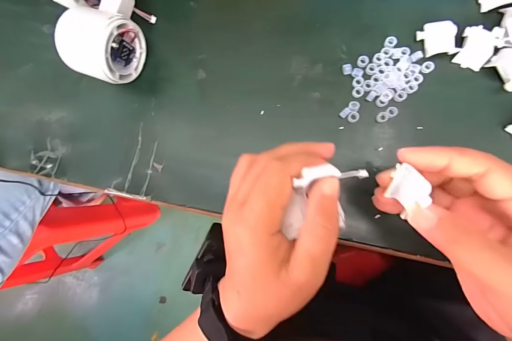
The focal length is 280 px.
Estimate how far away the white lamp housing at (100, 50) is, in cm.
25.7
